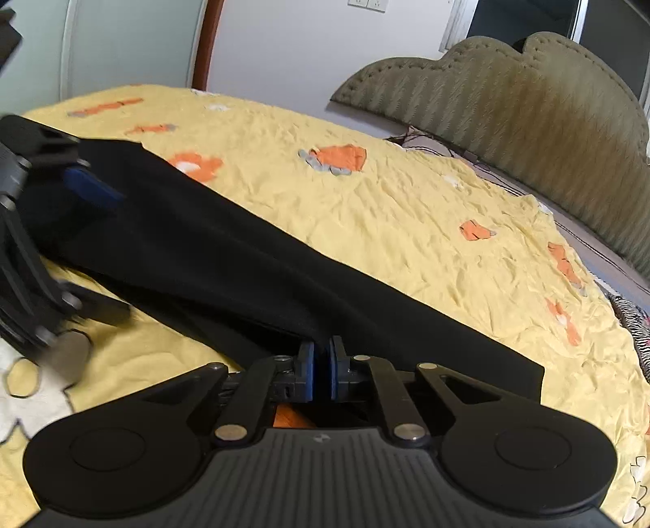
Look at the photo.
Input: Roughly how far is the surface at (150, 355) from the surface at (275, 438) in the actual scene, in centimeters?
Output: The real-world distance between the surface at (150, 355) and the surface at (275, 438) is approximately 13.0 centimeters.
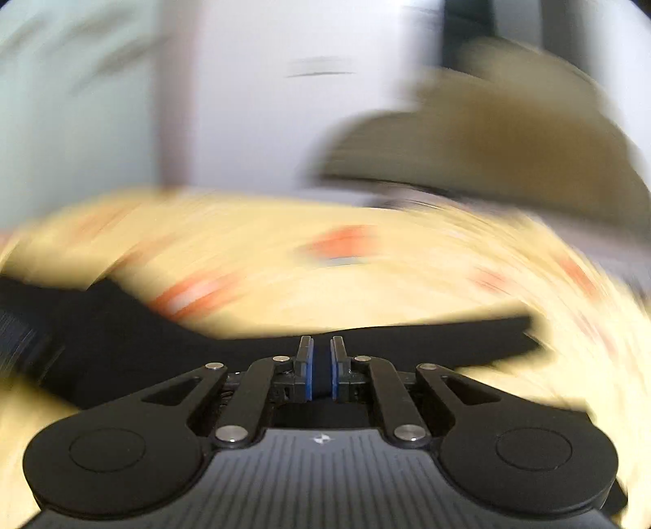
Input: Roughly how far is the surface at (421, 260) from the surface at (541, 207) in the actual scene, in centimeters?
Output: The real-world distance between the surface at (421, 260) and the surface at (541, 207) is approximately 113.1 centimeters.
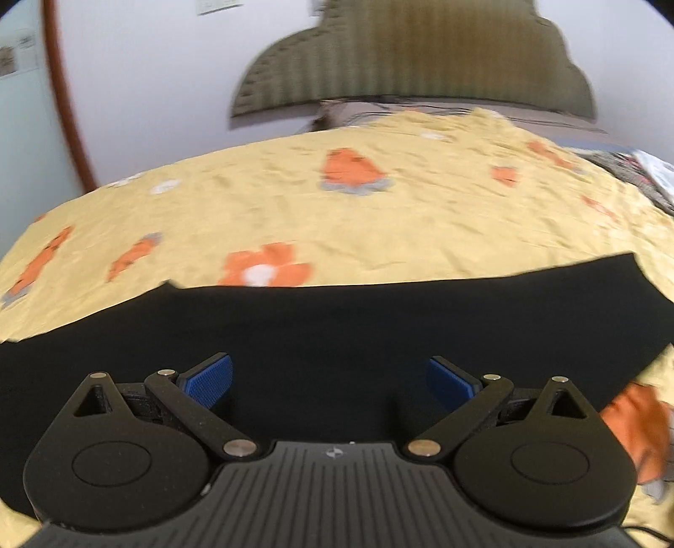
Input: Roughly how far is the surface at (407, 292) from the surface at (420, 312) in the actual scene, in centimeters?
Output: The real-world distance between the surface at (407, 292) and the surface at (420, 312) is approximately 2.2 centimeters.
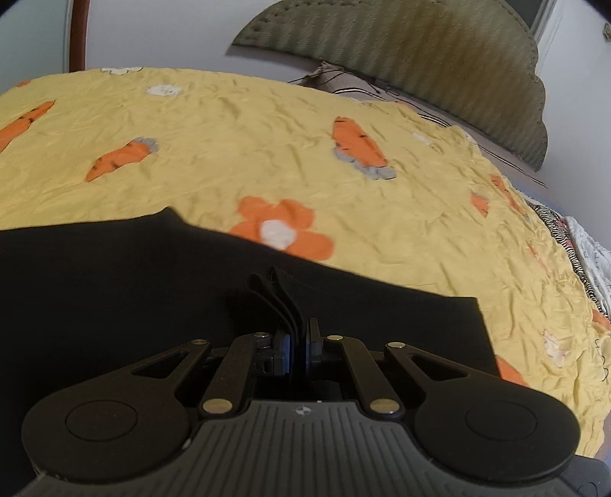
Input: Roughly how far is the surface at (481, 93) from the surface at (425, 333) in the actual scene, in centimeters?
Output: The real-world distance between the surface at (481, 93) and the surface at (425, 333) is approximately 149.1 centimeters.
